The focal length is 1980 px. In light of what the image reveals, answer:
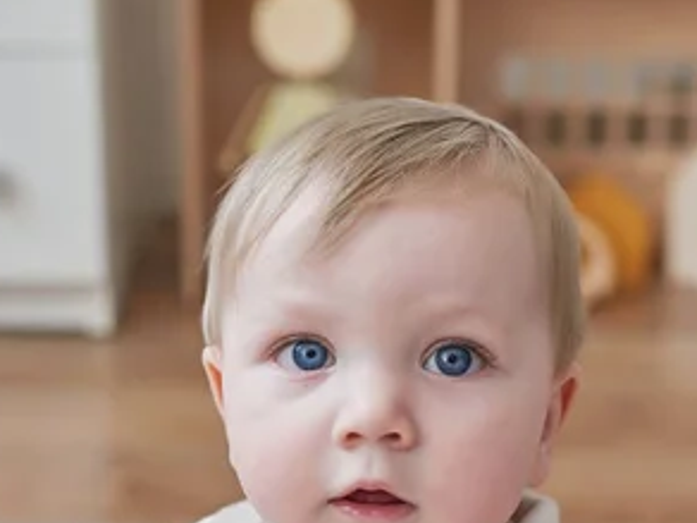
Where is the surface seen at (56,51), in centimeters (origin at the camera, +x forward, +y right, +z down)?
(179, -26, -19)

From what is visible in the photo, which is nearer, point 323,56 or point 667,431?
point 667,431

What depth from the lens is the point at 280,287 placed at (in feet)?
2.61

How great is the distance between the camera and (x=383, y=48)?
6.95 feet

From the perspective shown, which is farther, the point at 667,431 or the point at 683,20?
the point at 683,20

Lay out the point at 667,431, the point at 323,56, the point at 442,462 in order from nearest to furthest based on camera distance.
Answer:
the point at 442,462
the point at 667,431
the point at 323,56

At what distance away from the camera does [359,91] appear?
2097 millimetres

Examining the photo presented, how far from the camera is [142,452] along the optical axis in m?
1.58

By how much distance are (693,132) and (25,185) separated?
0.75 meters

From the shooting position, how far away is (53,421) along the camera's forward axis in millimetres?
1657

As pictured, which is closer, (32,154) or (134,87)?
(32,154)

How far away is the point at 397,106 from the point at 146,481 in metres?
0.75

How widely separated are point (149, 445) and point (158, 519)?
0.16m

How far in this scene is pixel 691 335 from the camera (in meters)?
1.89

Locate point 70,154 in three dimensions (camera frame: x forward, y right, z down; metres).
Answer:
(1.82, -0.25, -0.10)

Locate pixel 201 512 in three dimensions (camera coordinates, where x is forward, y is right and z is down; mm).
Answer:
(1456, -108, 185)

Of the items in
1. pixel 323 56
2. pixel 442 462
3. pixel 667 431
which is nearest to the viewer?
pixel 442 462

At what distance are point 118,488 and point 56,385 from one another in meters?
0.26

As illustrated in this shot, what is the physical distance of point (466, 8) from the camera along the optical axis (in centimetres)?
213

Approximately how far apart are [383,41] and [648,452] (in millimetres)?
686

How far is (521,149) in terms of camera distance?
0.83 metres

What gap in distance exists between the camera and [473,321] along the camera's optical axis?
0.79 meters

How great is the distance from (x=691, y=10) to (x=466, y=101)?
0.84ft
